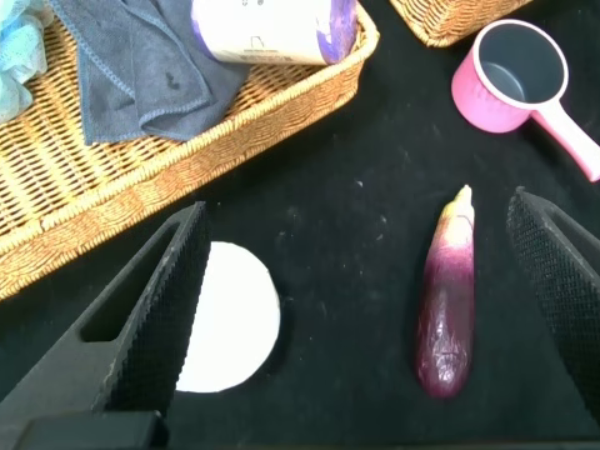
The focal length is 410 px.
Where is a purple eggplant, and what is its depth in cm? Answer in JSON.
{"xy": [449, 300], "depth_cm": 28.8}
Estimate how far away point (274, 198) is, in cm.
32.9
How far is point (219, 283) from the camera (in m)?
0.278
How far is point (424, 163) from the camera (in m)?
0.357
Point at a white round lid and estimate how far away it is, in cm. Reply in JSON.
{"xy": [234, 318], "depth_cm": 27.9}
